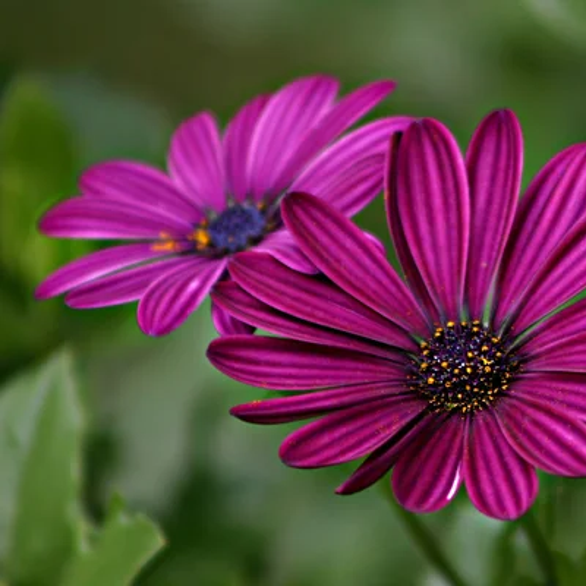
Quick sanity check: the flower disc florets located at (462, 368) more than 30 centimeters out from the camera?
No

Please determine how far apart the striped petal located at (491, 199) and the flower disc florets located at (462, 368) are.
About 2.0 centimeters

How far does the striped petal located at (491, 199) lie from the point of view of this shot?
About 19.9 centimeters

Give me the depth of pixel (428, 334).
About 20.6 centimeters

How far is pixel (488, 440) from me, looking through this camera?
About 18.6 centimeters

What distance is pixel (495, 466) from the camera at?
About 18.1 centimeters

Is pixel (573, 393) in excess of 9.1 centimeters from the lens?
Yes

